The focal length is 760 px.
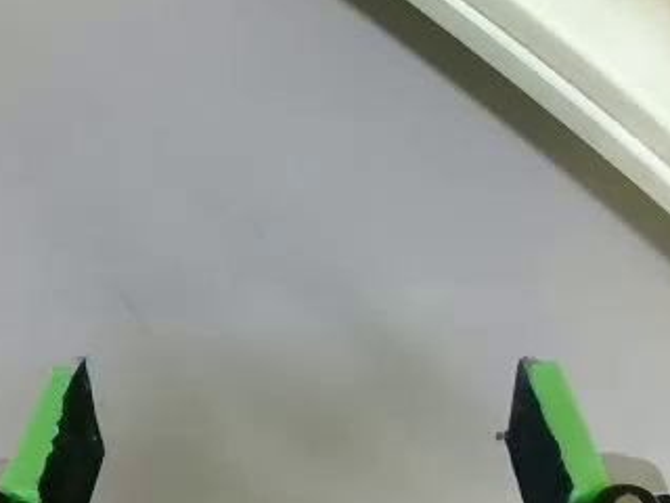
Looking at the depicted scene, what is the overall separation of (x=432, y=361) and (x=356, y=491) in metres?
0.053

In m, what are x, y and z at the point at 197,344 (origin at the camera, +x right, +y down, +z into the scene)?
(-0.045, 0.031, 0.248)

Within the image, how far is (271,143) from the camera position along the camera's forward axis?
256 mm

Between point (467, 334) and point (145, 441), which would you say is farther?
point (467, 334)

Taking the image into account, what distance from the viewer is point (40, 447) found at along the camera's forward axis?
0.108m

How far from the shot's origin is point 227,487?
248mm

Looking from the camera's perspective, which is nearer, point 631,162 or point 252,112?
point 631,162

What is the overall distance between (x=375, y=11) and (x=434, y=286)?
10.1 centimetres

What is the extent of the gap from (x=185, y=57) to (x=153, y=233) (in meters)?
0.062

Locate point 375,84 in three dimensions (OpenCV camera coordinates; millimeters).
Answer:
(15, -59, 264)

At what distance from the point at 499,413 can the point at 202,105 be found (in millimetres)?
152

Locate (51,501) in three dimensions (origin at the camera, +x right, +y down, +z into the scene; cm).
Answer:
(-4.2, 3.8, 10.4)

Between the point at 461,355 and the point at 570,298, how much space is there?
0.156ft

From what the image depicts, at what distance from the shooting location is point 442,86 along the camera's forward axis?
0.268 m

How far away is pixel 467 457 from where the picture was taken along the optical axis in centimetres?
26.5

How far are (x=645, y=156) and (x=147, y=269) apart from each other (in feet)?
0.544

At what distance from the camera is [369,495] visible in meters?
0.257

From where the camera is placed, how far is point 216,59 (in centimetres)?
25.4

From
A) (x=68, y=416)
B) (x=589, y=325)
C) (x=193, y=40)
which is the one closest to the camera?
(x=68, y=416)

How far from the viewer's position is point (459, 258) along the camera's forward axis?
0.876 ft

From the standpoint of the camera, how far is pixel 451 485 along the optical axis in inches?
10.36

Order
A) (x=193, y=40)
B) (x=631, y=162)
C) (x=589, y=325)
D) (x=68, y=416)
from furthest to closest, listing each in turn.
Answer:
(x=589, y=325) → (x=193, y=40) → (x=631, y=162) → (x=68, y=416)

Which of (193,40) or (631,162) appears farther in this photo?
(193,40)
